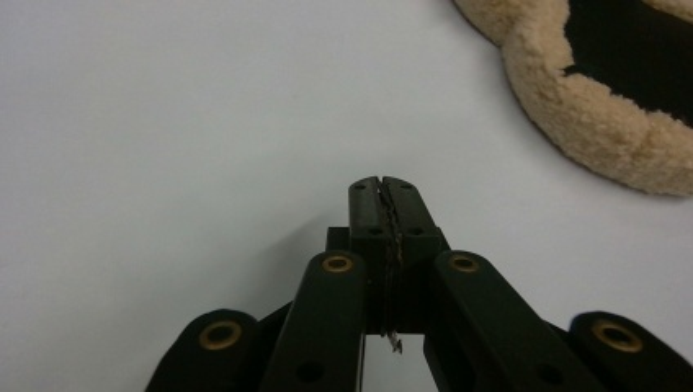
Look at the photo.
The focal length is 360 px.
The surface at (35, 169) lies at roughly 5.6 inches from the camera.
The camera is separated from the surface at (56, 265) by 4.9 inches.
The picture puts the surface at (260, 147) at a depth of 6.1 inches.
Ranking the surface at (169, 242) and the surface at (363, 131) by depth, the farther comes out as the surface at (363, 131).
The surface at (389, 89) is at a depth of 7.1 inches.
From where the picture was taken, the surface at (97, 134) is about 6.0 inches away.
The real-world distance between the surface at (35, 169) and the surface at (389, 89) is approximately 6.2 inches.
